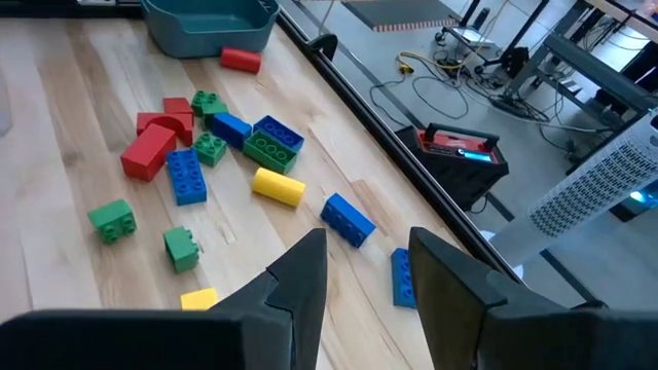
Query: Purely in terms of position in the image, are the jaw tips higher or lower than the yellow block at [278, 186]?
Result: In the image, the jaw tips appear lower than the yellow block at [278, 186].
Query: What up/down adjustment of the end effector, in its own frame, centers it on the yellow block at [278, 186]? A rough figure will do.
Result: The TCP, moving up or down in the gripper's own frame to center on the yellow block at [278, 186], needs to go 3 inches down.
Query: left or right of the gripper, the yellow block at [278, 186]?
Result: Left, as far as I can tell.
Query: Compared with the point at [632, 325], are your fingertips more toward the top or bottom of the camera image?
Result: The fingertips are closer to the top edge than the point at [632, 325].
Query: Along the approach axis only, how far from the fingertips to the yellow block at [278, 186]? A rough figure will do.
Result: 11 inches forward.
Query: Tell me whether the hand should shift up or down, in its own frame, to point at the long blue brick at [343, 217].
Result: In the tool frame, pointing straight at the long blue brick at [343, 217] requires the gripper to move down.
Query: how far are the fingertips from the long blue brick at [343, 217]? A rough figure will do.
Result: About 11 inches from the long blue brick at [343, 217].
